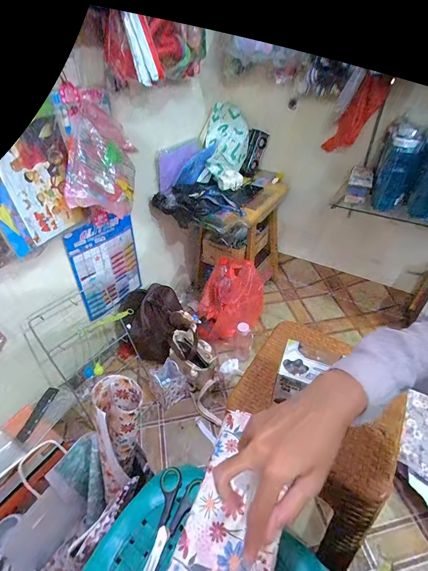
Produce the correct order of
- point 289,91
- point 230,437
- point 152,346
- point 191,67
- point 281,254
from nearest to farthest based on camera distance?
point 230,437 → point 191,67 → point 289,91 → point 152,346 → point 281,254

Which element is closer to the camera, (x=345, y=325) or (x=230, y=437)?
(x=230, y=437)

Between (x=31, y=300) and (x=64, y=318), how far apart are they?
0.124 metres

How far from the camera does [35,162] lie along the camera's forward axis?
64.9 cm

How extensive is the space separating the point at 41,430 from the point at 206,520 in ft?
2.497

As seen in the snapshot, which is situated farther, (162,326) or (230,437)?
(162,326)

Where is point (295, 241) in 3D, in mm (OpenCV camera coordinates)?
(383, -206, 1385)

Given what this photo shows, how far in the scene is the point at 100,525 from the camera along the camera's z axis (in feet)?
1.609

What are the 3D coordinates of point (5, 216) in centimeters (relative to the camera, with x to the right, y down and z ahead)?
(-44.1, -14.5, 62.3)

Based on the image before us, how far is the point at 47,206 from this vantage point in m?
0.701

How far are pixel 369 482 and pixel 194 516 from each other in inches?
11.48

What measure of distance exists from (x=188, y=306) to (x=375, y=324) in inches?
35.01

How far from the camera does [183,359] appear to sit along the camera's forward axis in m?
1.022

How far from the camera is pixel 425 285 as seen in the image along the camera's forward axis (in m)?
1.205

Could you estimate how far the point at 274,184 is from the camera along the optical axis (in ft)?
4.206

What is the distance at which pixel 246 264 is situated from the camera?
1176 mm

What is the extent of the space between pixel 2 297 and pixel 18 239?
222 mm

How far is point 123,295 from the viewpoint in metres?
1.112

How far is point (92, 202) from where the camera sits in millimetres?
735

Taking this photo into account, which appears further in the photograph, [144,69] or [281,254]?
[281,254]

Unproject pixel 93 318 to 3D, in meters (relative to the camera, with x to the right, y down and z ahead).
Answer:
(-0.418, 0.113, 1.025)

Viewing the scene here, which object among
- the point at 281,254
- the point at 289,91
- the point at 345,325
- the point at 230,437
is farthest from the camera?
the point at 281,254

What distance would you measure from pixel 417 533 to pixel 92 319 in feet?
3.599
